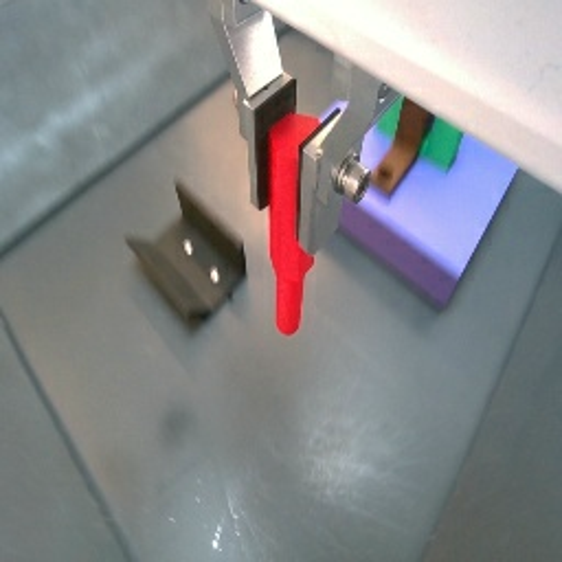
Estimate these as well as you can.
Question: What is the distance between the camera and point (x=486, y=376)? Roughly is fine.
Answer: 36 cm.

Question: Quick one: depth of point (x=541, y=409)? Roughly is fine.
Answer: 31 cm.

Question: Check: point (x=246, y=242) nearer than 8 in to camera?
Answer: No.

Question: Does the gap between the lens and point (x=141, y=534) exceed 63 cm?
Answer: No.

